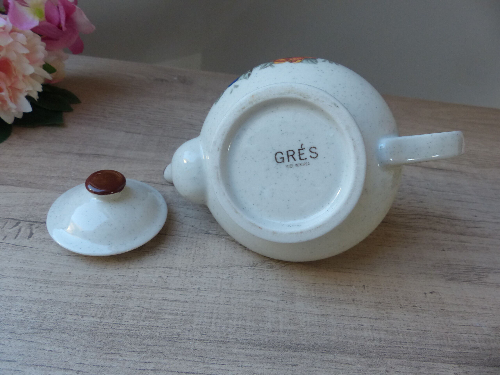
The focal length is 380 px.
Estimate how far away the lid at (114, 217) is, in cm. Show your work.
Edge pixels: (47, 212), (167, 212)
Real span ≈ 9.1 cm
Span in pixels = 167 - 47 = 120 px
Depth = focal length * real span / span in pixels = 380 * 9.1 / 120 = 28.8 cm
